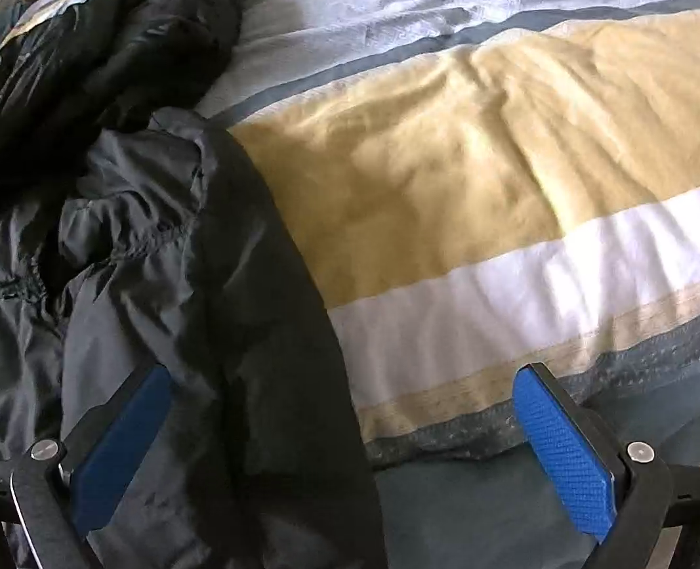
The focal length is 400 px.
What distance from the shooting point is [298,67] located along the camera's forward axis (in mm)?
358

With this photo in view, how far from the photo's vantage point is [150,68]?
0.317 metres

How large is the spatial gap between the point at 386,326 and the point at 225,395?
108 millimetres

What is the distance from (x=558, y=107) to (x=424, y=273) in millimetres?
173

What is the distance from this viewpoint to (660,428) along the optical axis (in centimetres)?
23.5

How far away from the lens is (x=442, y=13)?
0.957ft

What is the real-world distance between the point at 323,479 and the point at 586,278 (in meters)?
0.198

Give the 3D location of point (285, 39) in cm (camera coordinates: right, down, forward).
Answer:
(-7.0, -26.5, 37.9)

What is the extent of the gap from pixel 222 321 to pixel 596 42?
34.6 cm

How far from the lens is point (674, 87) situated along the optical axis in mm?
206

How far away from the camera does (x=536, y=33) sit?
261 millimetres

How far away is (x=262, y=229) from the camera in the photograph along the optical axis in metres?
0.232

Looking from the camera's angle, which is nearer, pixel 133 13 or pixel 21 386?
pixel 21 386

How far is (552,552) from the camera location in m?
0.202

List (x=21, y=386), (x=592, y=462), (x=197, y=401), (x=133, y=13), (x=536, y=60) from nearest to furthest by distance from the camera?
(x=592, y=462), (x=197, y=401), (x=21, y=386), (x=536, y=60), (x=133, y=13)

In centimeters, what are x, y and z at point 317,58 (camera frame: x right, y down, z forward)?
(-3.1, -22.1, 35.3)

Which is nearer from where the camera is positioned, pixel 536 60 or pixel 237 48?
pixel 536 60
